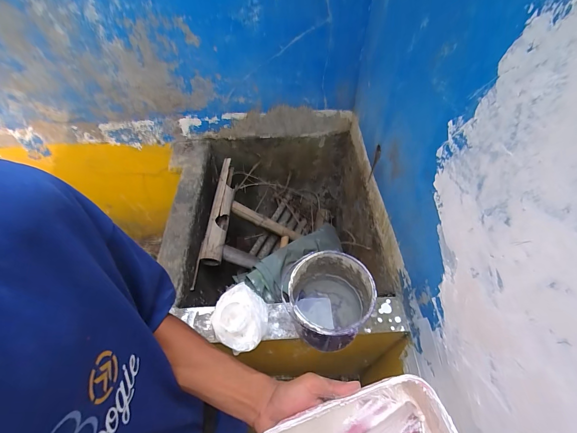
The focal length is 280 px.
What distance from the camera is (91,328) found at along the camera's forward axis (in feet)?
0.761

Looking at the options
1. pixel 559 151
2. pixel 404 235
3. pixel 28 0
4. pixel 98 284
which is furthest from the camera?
pixel 28 0

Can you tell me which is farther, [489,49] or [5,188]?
[489,49]

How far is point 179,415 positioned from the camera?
365 mm

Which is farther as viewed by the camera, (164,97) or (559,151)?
(164,97)

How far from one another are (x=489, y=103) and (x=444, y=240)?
24.7cm

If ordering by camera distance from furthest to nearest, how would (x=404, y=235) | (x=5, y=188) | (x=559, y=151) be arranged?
1. (x=404, y=235)
2. (x=559, y=151)
3. (x=5, y=188)

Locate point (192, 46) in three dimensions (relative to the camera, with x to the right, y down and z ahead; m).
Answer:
(-0.317, -0.559, 0.926)

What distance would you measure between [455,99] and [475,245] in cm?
24.8

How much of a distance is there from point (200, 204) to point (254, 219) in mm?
246

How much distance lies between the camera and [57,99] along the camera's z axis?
105.2cm

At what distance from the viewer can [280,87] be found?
1.047 m

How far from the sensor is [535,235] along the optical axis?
340 millimetres

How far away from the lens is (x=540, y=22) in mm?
318

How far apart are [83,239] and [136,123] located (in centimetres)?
109.5

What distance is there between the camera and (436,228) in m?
0.565

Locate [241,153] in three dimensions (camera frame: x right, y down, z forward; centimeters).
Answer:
(-21.5, -28.7, 127.9)

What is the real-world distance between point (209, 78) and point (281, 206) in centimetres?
67.7

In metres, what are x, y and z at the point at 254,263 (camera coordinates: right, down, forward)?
(-0.135, 0.187, 1.113)

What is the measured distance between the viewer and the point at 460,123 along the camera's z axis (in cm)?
47.3

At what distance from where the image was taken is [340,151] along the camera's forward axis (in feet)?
4.299

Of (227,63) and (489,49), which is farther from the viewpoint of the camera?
(227,63)

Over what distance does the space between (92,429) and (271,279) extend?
83.4cm
